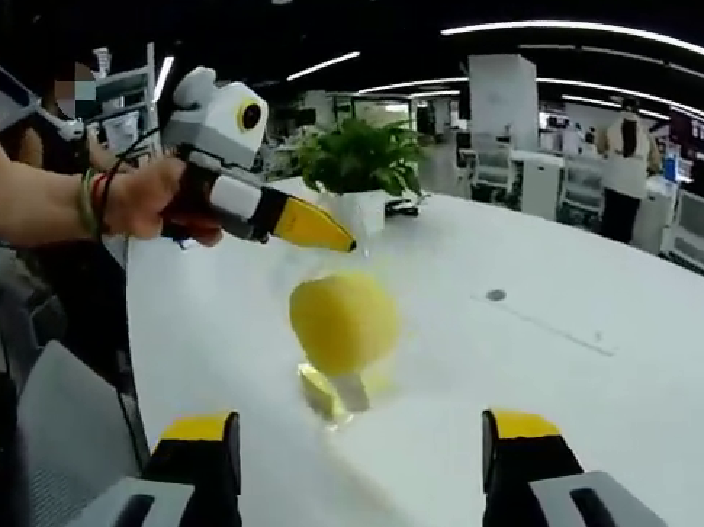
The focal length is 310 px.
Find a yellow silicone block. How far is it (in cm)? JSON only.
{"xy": [344, 315], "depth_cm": 20.4}
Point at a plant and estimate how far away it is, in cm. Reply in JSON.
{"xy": [360, 156], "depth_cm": 72.0}
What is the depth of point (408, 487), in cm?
25.0
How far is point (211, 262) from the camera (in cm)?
79.6
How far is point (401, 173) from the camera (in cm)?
77.8
